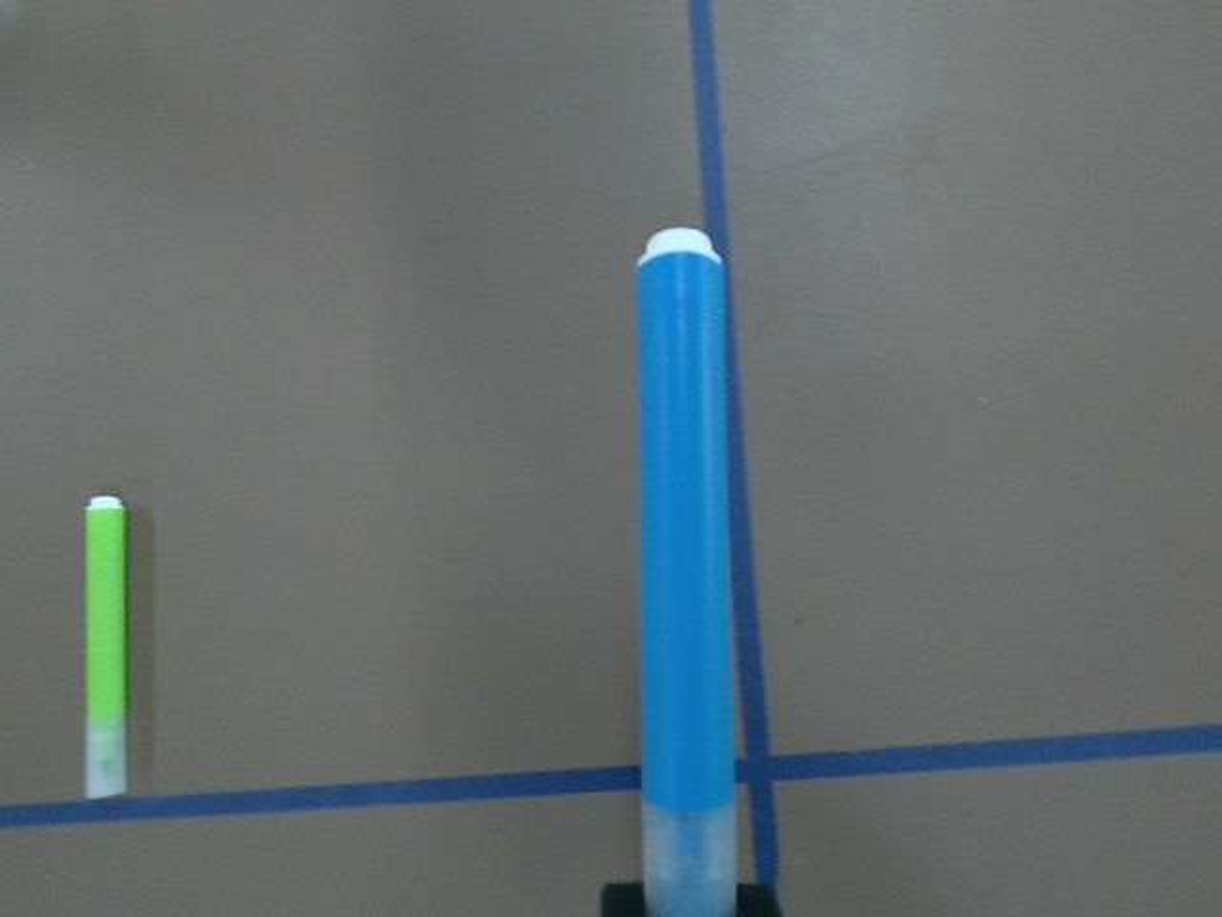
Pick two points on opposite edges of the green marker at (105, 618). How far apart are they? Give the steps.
Real size ≈ 13.4 cm
Edges: (105, 497), (105, 795)
Apparent size = 795 − 497 = 298 px
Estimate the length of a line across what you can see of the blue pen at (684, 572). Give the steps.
Real size ≈ 1.4 cm
Edges: (643, 573), (728, 571)
Apparent size = √((728 − 643)² + (573 − 571)²) = 85 px
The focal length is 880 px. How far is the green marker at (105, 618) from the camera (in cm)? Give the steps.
Depth = focal length × real size / apparent size = 880 × 13.4 / 298 = 39.6 cm
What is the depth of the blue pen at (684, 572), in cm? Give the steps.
Depth = focal length × real size / apparent size = 880 × 1.4 / 85 = 14.5 cm
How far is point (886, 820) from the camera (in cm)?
34.5
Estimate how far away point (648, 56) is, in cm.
39.5
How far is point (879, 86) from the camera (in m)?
0.377
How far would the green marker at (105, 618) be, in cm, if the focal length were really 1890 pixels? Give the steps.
Depth = focal length × real size / apparent size = 1890 × 13.4 / 298 = 85.0 cm
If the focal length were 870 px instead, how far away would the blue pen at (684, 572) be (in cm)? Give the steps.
Depth = focal length × real size / apparent size = 870 × 1.4 / 85 = 14.3 cm
